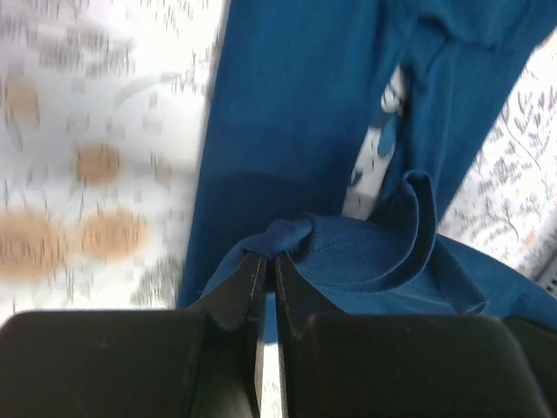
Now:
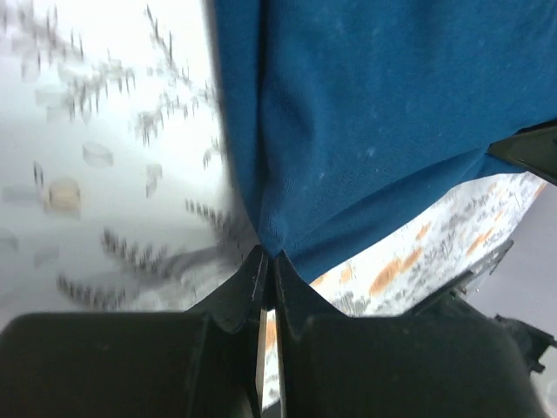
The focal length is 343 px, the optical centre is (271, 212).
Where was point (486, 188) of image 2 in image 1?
hidden
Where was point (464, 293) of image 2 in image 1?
out of view
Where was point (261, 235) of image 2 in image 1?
moved
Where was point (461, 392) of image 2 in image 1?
on the gripper
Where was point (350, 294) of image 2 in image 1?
out of view
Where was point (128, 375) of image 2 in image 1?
on the gripper
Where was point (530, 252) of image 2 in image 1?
out of view
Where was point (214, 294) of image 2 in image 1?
on the gripper
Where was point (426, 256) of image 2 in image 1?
out of view
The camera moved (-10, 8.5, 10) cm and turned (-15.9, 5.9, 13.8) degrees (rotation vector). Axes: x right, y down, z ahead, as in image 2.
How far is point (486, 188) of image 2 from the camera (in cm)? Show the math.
In image 1: hidden, so can't triangulate
Depth by eye ≈ 36.5 cm
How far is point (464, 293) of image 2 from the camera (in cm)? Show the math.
In image 1: out of view, so can't triangulate
Depth by eye ≈ 59.4 cm
